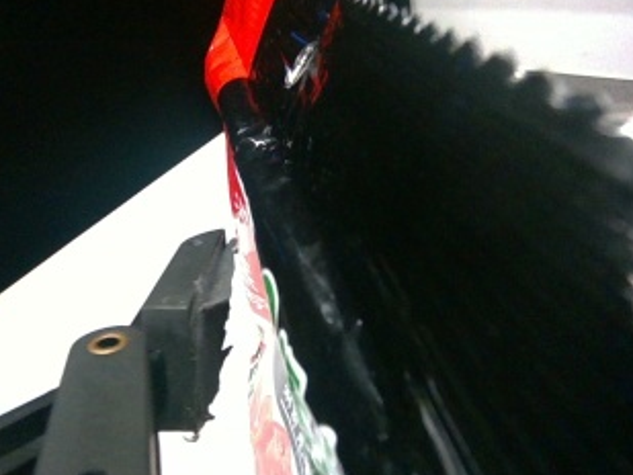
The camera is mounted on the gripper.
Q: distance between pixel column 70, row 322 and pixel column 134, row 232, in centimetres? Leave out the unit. 10.1
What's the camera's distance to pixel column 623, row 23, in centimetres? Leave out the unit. 132.9
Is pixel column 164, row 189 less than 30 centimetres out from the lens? Nope
